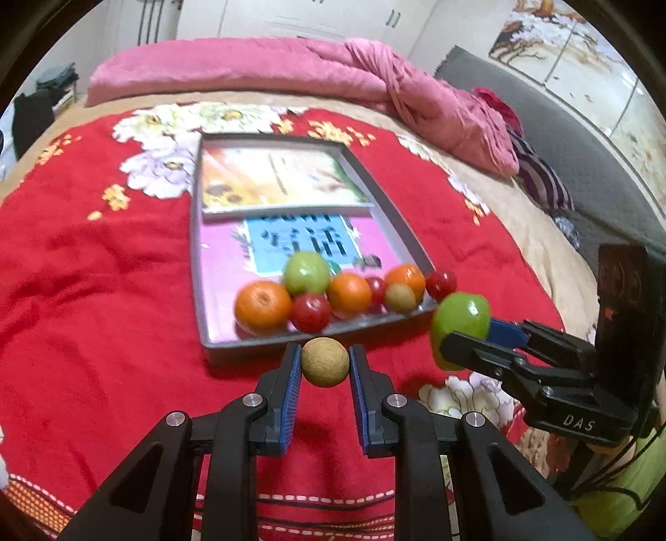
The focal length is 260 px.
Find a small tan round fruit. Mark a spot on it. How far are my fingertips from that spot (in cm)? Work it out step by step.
Where the fingertips would meet: pixel (327, 352), depth ≈ 13.1 cm
Small tan round fruit: pixel (325, 362), depth ≈ 10.6 cm
Ahead = object depth - fingertip depth = 10.6 - 13.1 = -2.5 cm
Right of the fingertips ≈ -0.1 cm
Down from the fingertips ≈ -0.2 cm
Total distance = √(ahead² + right² + down²) = √((-2.5)² + (-0.1)² + (-0.2)²) = 2.5 cm
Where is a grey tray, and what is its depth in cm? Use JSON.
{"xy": [267, 342], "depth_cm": 15.6}
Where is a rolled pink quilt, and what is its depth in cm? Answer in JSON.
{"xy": [291, 71], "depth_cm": 51.3}
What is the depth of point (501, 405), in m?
0.21
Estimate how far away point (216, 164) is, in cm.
27.4
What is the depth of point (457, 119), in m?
0.54
